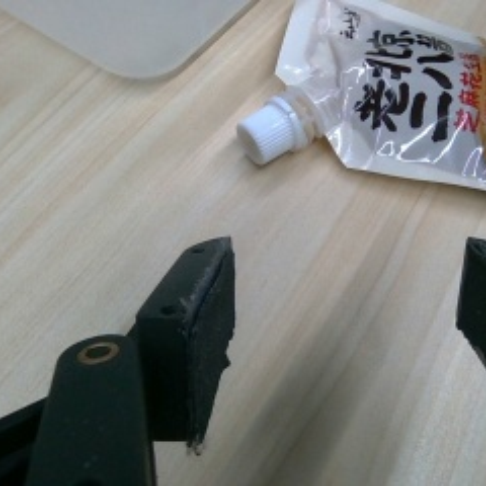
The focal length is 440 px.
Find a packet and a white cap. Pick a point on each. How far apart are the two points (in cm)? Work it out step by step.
Packet: at (440, 106), depth ≈ 16.4 cm
White cap: at (272, 134), depth ≈ 15.5 cm
Gap across the image ≈ 6.3 cm
Depth gap = 16.4 - 15.5 = 0.9 cm
Distance = sqrt(gap across the image^2 + depth gap^2) = sqrt(6.3^2 + 0.9^2) = 6.4 cm
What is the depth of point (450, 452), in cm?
13.1
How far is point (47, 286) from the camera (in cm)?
14.0
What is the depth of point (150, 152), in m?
0.164
